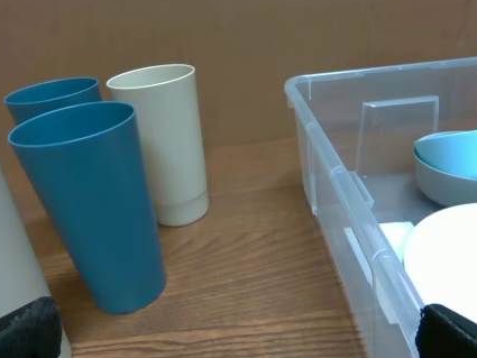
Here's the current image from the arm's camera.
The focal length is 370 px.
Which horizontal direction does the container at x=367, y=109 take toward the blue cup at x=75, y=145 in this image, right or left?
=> left
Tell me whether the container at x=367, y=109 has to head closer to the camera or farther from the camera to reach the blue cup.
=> closer
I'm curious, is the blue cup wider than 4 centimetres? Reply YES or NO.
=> YES
